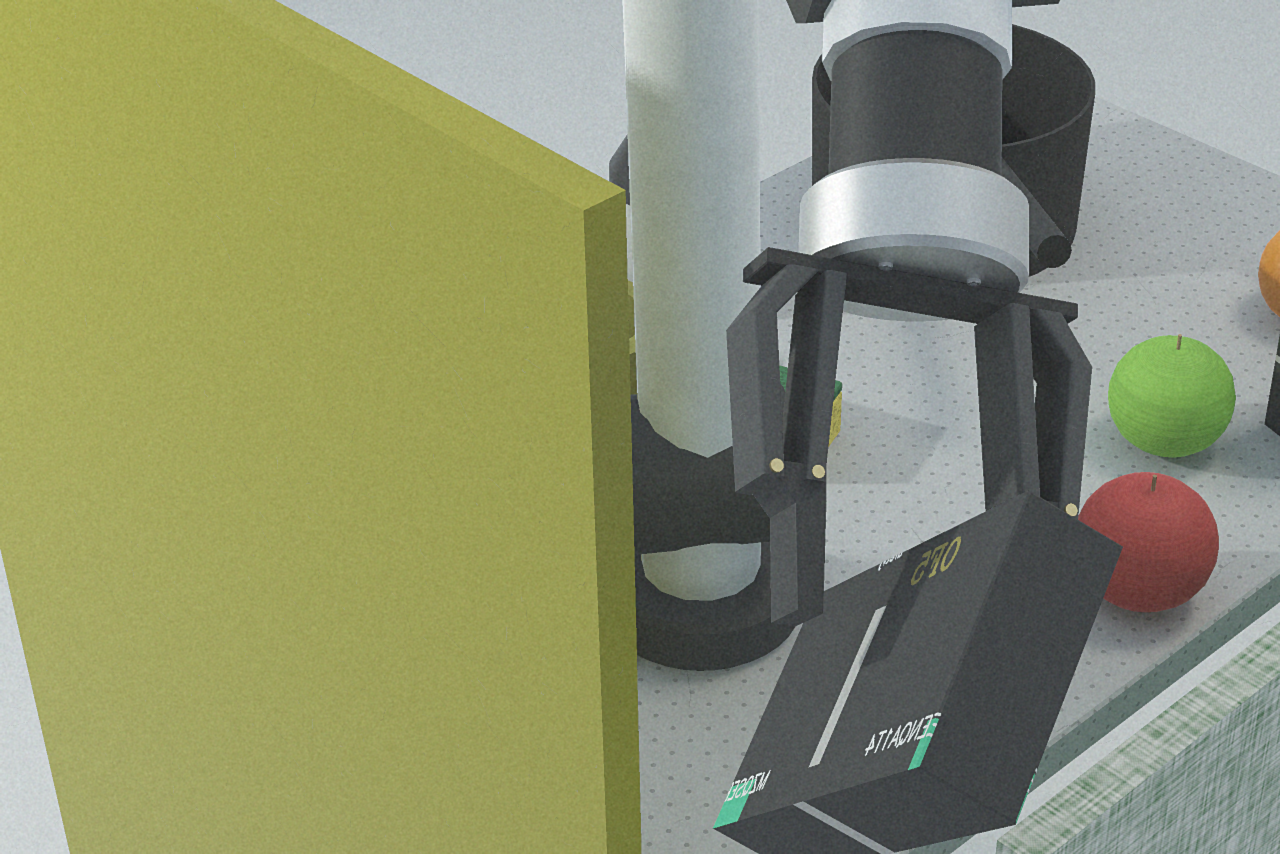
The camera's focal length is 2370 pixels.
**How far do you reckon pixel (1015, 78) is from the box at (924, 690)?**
1.11 metres.

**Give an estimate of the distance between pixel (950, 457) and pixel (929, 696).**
0.80 metres.

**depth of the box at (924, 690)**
0.73 metres.

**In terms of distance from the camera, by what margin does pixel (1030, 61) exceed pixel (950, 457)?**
0.24 metres.

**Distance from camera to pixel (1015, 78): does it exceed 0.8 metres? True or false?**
True.

